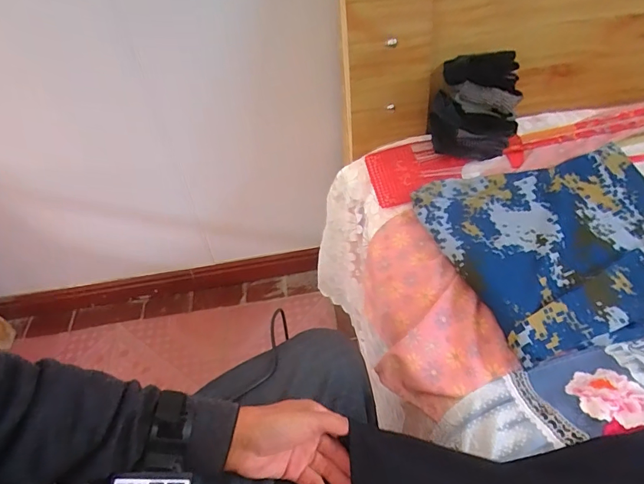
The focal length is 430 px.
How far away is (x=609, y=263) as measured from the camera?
2.044 ft

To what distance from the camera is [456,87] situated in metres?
0.711

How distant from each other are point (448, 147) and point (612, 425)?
455mm

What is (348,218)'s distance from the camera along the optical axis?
2.871ft

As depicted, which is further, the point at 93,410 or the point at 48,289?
the point at 48,289

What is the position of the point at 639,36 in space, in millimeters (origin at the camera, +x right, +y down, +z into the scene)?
(545, -352, 746)

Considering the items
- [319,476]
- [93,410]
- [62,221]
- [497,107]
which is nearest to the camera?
[93,410]

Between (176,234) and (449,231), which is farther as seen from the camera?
(176,234)

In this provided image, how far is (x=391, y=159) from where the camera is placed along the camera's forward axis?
799 millimetres

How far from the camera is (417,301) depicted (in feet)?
2.223

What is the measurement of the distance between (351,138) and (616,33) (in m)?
0.480

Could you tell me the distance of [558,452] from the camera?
1.602 feet

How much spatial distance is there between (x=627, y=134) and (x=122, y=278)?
121.8cm

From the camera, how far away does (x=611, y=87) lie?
2.677 ft

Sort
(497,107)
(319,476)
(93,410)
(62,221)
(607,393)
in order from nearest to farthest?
1. (93,410)
2. (319,476)
3. (607,393)
4. (497,107)
5. (62,221)

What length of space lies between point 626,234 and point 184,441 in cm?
66.0

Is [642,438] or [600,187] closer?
[642,438]

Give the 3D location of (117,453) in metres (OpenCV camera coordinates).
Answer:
(-0.175, 0.181, 0.371)

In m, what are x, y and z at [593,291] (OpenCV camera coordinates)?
(0.372, 0.068, 0.595)

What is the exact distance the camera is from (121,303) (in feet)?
4.217

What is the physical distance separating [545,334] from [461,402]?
13.8 centimetres

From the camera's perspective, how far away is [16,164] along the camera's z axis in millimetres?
1009

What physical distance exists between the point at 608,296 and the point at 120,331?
1.134 metres
